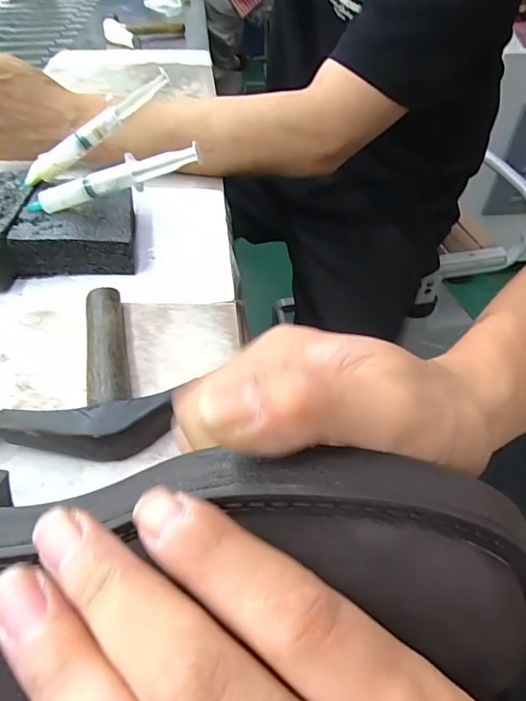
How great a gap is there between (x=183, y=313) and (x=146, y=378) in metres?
0.063

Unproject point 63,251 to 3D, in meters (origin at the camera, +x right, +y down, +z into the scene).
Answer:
(-0.150, -0.074, 0.354)

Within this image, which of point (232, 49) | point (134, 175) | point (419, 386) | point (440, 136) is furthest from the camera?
point (232, 49)

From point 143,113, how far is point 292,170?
0.493 ft

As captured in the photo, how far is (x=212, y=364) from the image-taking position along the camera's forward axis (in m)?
0.308

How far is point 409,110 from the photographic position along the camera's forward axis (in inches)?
19.22

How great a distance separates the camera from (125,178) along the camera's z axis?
351 millimetres

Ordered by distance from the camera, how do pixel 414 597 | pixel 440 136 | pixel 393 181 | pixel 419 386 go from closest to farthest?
pixel 414 597 → pixel 419 386 → pixel 440 136 → pixel 393 181

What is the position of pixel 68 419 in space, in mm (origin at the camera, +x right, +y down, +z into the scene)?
(-103, 36, 249)

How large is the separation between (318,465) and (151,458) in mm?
144

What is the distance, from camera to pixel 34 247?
0.349 metres

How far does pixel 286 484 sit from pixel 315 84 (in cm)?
43.1

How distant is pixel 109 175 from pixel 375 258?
481mm

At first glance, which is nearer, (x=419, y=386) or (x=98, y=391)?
(x=419, y=386)

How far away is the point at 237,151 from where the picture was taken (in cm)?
45.6

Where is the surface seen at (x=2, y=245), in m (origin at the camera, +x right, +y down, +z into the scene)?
(-0.189, -0.076, 0.342)

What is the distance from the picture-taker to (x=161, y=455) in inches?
10.28

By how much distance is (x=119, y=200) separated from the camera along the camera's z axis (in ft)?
1.261

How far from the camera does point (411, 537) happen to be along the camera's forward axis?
134 mm

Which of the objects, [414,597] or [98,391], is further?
[98,391]

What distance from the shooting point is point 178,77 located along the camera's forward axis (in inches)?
28.14

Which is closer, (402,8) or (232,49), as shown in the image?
(402,8)

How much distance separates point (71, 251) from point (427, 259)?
1.889ft
